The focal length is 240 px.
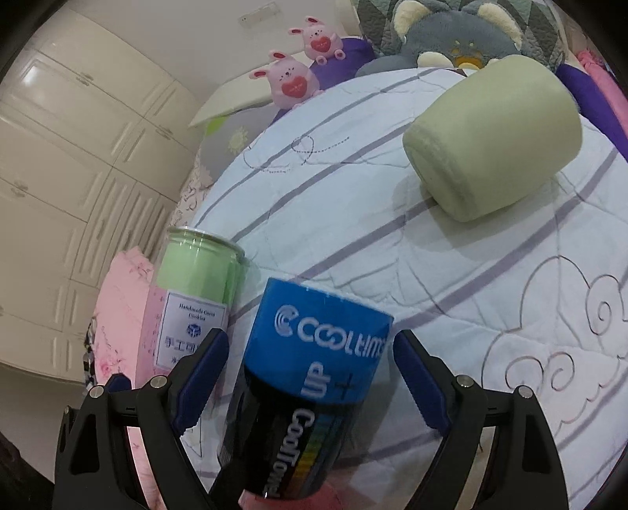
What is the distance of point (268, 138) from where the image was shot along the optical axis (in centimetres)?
23.8

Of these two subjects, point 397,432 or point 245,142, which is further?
point 245,142

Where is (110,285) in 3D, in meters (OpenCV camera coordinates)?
(-0.975, 0.083, 0.886)

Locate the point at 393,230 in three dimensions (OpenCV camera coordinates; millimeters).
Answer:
(52, -24, 145)

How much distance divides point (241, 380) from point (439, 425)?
81 mm

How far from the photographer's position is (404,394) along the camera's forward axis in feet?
0.37

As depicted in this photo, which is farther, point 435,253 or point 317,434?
point 435,253

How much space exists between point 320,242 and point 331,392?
10.6 centimetres

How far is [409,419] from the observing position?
0.11 m

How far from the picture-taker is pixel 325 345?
3.43 inches

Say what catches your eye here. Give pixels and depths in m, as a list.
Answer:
- quilted bedspread [491, 298]: 0.105 m

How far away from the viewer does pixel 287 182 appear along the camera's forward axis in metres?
0.20

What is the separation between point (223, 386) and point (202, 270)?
9.7 centimetres

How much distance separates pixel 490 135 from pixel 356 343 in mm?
109

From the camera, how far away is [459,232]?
4.84 inches

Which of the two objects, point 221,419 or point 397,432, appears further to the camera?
point 221,419

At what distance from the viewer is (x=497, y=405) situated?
0.06 m

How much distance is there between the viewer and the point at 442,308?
0.12 metres
